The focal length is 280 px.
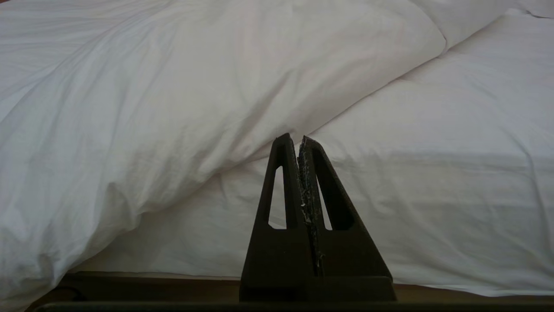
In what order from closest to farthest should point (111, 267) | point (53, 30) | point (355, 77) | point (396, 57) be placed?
1. point (355, 77)
2. point (396, 57)
3. point (111, 267)
4. point (53, 30)

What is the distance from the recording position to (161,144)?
11.22 inches

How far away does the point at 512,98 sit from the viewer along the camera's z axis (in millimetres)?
371

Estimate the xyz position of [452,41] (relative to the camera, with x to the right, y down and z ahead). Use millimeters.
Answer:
(283, -188, 449)

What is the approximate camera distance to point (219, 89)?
0.988ft

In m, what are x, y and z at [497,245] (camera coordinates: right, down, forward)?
(0.286, 0.114, 0.359)

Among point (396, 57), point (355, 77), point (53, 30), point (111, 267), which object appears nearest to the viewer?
point (355, 77)

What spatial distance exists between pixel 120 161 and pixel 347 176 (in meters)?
0.248

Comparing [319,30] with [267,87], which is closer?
[267,87]

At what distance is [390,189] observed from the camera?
334 millimetres

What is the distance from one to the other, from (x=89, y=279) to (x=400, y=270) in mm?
484

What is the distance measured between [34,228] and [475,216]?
0.493 metres

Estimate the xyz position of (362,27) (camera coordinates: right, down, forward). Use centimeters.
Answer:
(10.8, -16.6, 35.5)

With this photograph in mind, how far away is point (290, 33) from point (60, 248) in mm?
356

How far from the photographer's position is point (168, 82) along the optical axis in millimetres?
306

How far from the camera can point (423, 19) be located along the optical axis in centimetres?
39.7

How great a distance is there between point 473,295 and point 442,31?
15.71 inches

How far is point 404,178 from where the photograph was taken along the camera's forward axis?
0.330 metres

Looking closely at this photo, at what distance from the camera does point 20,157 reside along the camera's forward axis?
29.8 cm

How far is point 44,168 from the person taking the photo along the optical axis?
0.293 m

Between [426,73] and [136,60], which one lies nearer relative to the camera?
[136,60]

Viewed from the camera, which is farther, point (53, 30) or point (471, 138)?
point (53, 30)

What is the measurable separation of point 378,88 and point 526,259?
0.301m
